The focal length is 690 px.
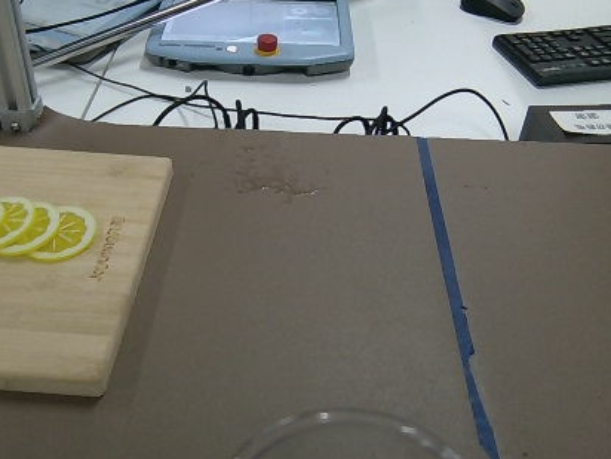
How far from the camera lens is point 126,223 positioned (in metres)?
0.530

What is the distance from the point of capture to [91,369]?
0.425 m

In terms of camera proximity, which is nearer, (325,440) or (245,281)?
(325,440)

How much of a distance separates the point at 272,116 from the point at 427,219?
361mm

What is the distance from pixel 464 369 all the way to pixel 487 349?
0.026 metres

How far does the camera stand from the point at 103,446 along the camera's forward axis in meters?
0.406

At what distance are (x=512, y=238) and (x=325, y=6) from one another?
64.2 centimetres

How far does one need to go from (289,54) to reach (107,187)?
18.41 inches

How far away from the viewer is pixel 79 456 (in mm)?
400

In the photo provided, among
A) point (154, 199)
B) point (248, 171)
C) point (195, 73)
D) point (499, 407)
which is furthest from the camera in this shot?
point (195, 73)

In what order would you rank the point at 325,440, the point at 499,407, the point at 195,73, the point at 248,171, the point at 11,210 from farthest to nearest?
the point at 195,73, the point at 248,171, the point at 11,210, the point at 499,407, the point at 325,440

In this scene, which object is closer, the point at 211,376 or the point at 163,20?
the point at 211,376

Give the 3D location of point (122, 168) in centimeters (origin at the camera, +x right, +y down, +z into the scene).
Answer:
(-15.7, -5.2, 58.2)

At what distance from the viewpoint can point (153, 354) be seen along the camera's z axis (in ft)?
1.506

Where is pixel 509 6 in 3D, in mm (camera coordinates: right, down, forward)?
(340, -372, 1146)

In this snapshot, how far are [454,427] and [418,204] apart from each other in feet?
0.722

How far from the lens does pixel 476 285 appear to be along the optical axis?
0.526 m

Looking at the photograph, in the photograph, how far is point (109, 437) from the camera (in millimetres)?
410

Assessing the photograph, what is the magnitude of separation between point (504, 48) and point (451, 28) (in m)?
0.107

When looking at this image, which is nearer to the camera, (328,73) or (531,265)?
(531,265)

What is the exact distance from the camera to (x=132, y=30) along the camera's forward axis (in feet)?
3.107

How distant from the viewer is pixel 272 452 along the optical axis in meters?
0.385

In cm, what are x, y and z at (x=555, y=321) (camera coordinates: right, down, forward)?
(18.0, 6.6, 50.4)
